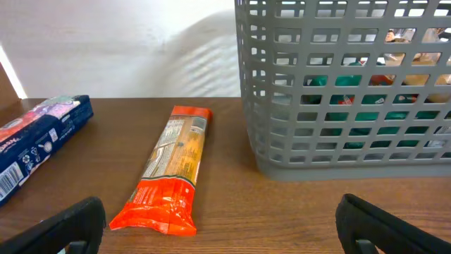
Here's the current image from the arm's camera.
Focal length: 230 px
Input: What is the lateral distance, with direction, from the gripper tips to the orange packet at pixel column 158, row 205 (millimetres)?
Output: Left by 77 millimetres.
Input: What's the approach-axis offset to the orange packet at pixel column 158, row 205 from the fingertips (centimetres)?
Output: 12.7 centimetres.
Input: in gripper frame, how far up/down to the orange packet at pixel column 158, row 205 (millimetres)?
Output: Down by 125 millimetres.
